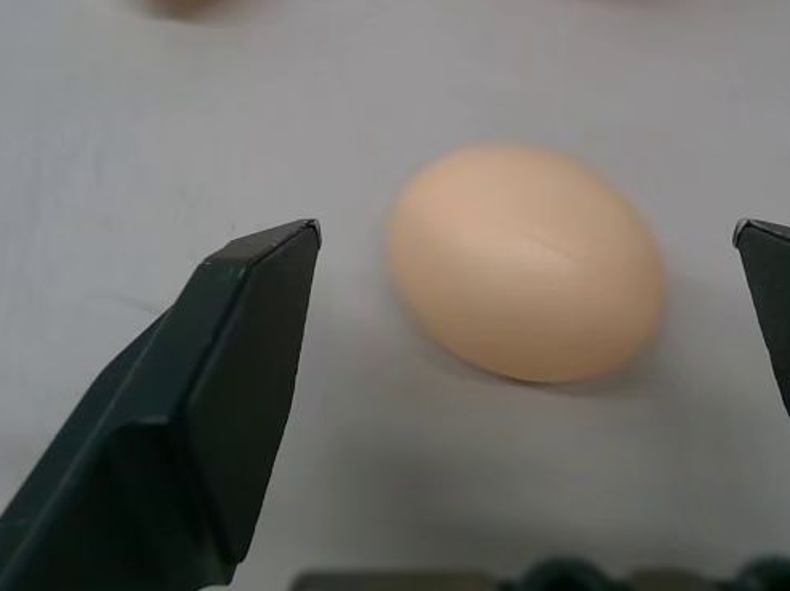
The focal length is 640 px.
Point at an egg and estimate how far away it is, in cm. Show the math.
Position in the image: (526, 265)
Edges: (388, 229), (663, 298)
Apparent size = √((663 − 388)² + (298 − 229)²) = 284 px
Real size ≈ 5.0 cm
Distance from the camera = focal length × real size / apparent size = 640 × 5.0 / 284 = 11.3 cm
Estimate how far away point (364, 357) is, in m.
0.12
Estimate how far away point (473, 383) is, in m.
0.12
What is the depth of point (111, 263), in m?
0.13
